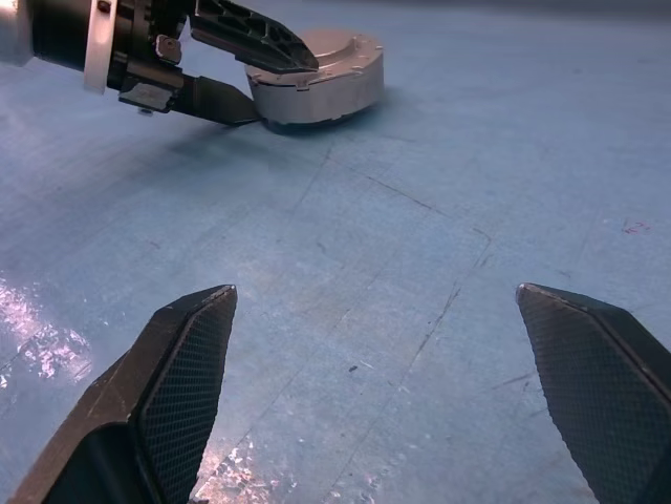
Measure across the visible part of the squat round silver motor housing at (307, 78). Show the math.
True size ~ 8.6 cm
Opposite edges: (251, 93), (381, 60)
Apparent size = sqrt((381 - 251)**2 + (93 - 60)**2) = 134 px
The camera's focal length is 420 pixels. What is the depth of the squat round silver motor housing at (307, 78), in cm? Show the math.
Depth = focal length * true size / apparent size = 420 * 8.6 / 134 = 27.0 cm
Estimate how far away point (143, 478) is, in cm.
6.1
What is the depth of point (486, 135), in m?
0.258
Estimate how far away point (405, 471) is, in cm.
12.9
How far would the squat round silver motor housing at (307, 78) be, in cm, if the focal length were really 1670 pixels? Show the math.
Depth = focal length * true size / apparent size = 1670 * 8.6 / 134 = 107.2 cm
